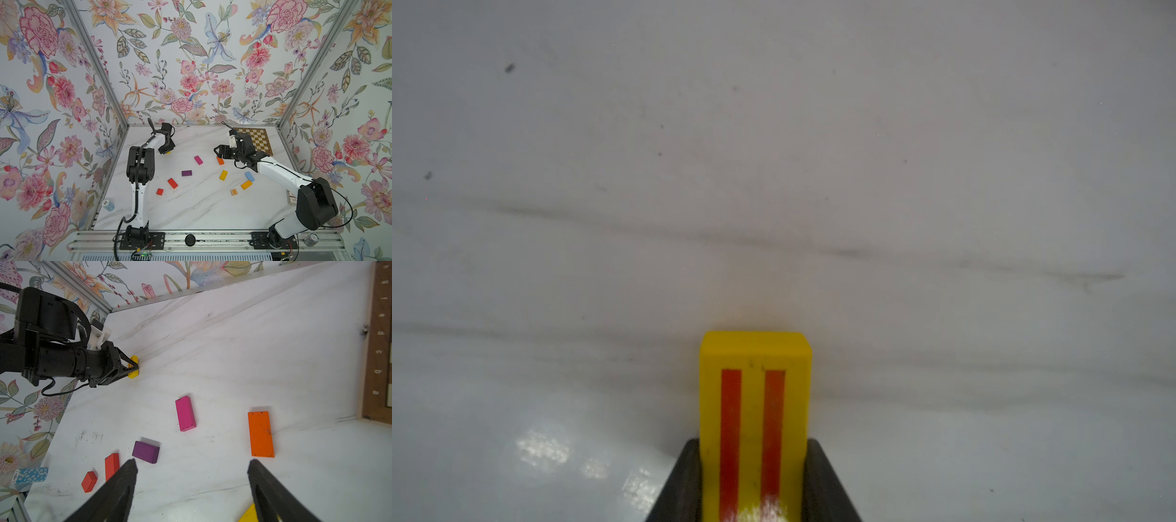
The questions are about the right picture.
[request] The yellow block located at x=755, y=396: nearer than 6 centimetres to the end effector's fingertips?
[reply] Yes
